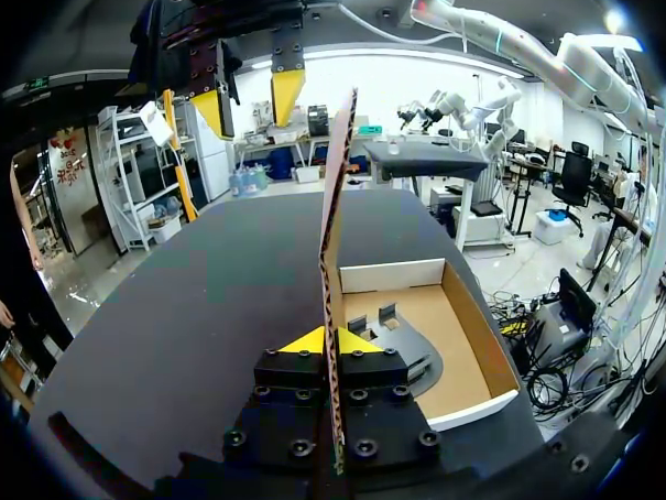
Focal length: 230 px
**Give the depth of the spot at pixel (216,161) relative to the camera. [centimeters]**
The z-distance from the camera to the spot at pixel (216,161) is 366.1 centimeters.

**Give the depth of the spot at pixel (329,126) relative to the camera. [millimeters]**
The distance between the lens and the spot at pixel (329,126) is 4077 millimeters.

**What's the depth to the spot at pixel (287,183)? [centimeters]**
Relative to the camera, the spot at pixel (287,183) sits at a depth of 411.8 centimeters.

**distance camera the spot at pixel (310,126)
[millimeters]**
The camera sees the spot at pixel (310,126) at a depth of 3904 millimeters.

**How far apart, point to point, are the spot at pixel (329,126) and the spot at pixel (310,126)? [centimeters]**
The 3D distance between the spot at pixel (329,126) and the spot at pixel (310,126) comes to 40.1 centimeters.

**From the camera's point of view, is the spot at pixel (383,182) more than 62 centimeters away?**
Yes.

